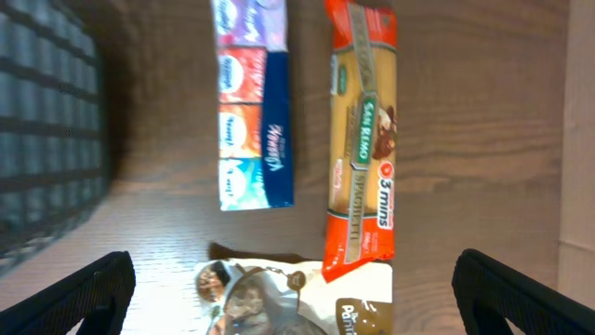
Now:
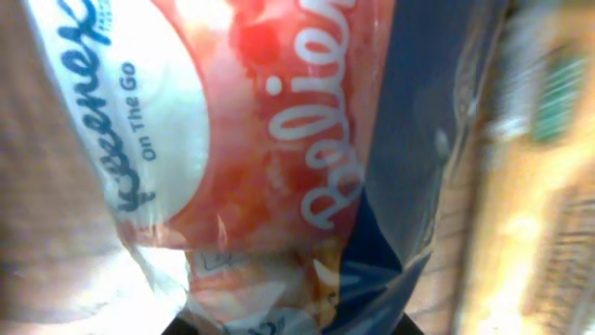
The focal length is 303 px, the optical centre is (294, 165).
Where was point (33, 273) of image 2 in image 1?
[139, 154]
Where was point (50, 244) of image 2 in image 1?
[151, 140]
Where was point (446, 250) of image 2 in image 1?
[324, 151]
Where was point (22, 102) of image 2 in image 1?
[157, 78]
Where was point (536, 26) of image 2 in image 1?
[336, 59]
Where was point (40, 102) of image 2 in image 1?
[164, 78]
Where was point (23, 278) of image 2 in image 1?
[133, 157]
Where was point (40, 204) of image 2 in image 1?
[152, 120]
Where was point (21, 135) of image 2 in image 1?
[153, 90]
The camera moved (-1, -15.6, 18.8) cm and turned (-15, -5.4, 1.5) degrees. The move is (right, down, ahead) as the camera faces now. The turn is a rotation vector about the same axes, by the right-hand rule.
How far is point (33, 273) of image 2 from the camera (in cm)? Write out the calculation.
Match in image 1: (139, 154)
Lens distortion: small
Without the rotation = (139, 154) rotated by (15, 5.4, -1.5) degrees = (167, 78)
Disparity in y = 78 - 273 = -195 px
Pixels from centre = 78 - 165 = -87 px
Depth = (focal length · move down - pixels from centre · move ahead) / disparity = (303 · (-15.6) - (-87) · 18.8) / (-195) = (-4726.8 - (-1635.6)) / (-195) = -3091.2 / (-195) = 15.9 cm
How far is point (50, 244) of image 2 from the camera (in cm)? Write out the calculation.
Match in image 1: (151, 140)
Lens distortion: small
Without the rotation = (151, 140) rotated by (15, 5.4, -1.5) degrees = (176, 63)
Disparity in y = 63 - 244 = -181 px
Pixels from centre = 63 - 165 = -102 px
Depth = (focal length · move down - pixels from centre · move ahead) / disparity = (303 · (-15.6) - (-102) · 18.8) / (-181) = (-4726.8 - (-1917.6)) / (-181) = -2809.2 / (-181) = 15.5 cm
